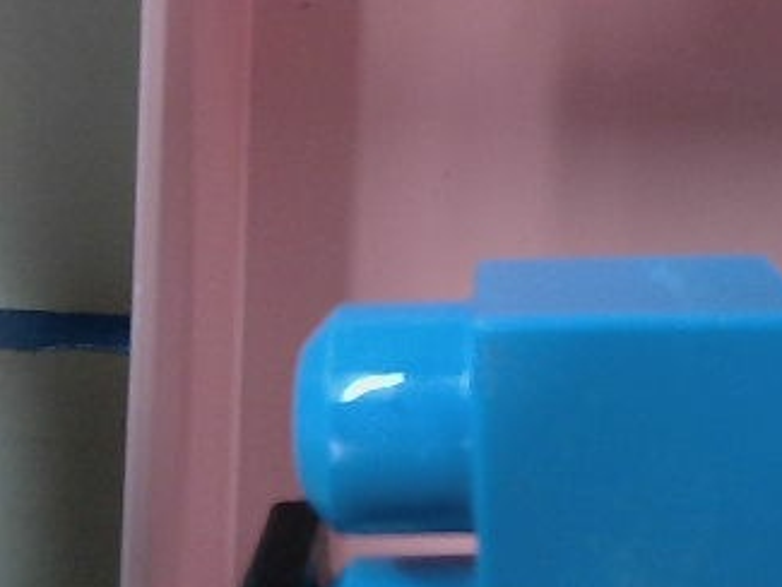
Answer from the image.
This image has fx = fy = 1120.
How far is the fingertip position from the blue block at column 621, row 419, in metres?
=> 0.053
